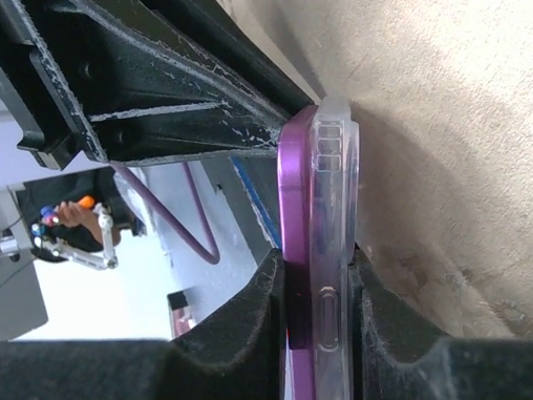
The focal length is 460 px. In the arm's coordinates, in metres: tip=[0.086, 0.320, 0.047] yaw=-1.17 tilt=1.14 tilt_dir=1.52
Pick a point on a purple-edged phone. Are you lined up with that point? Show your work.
Purple-edged phone: at (294, 153)
Spot straight below the gripper: (410, 231)
Gap right in the image ~ 0.011 m, after correcting for the viewing angle (in raw pixels, the point is left of the landing spot)
Gap up in the image ~ 0.042 m
Image right, in the arm's axes = (cos(yaw), sin(yaw)) = (cos(-1.17), sin(-1.17)) = (0.390, -0.921)
Image up, in the arm's axes = (-sin(yaw), cos(yaw)) = (0.921, 0.390)
Move = gap right * image right + gap up * image up = 0.011 * (0.390, -0.921) + 0.042 * (0.921, 0.390) = (0.043, 0.006) m
Target = tip + move = (0.086, 0.320) + (0.043, 0.006) = (0.129, 0.326) m
Distance to move = sqrt(0.043**2 + 0.006**2) = 0.043 m
Lined up (within 0.02 m)? 0.043 >= 0.02, so no
